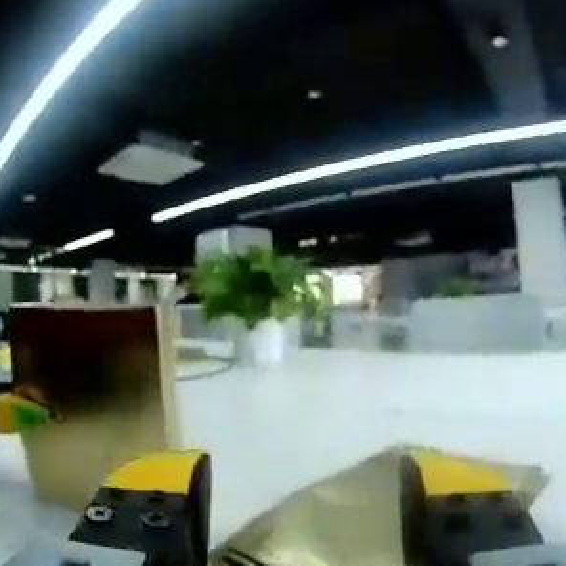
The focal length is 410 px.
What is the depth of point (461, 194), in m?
5.673
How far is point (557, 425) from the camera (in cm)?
37.5
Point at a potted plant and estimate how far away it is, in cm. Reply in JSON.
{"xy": [261, 287], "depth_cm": 100.7}
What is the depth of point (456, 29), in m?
2.497
